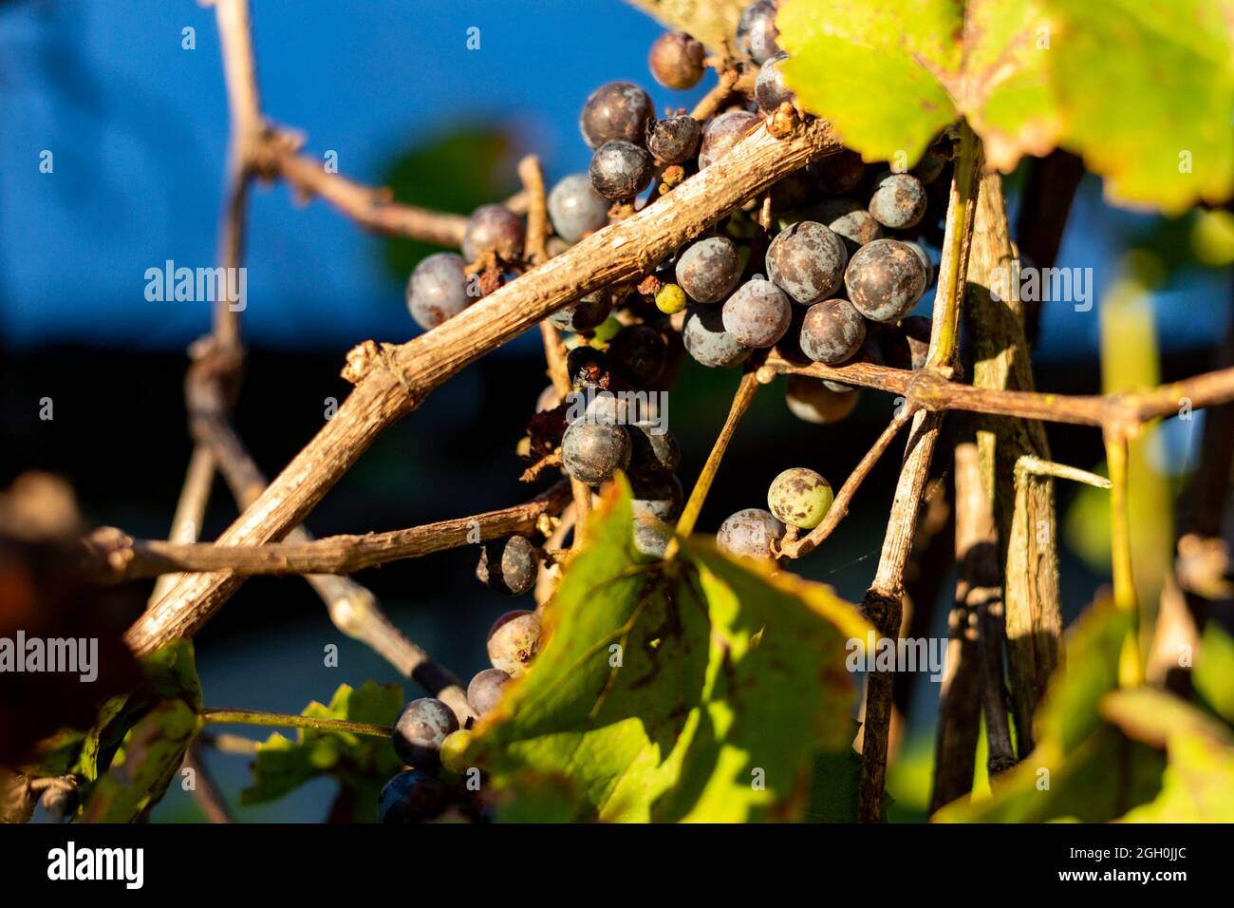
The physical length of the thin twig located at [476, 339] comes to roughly 12.9 centimetres.
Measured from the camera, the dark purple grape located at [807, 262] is 24.4 centimetres away.
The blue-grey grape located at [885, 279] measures 1.3 centimetres across.
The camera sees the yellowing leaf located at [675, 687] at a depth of 21.9 centimetres.
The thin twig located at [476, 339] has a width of 0.7 centimetres.
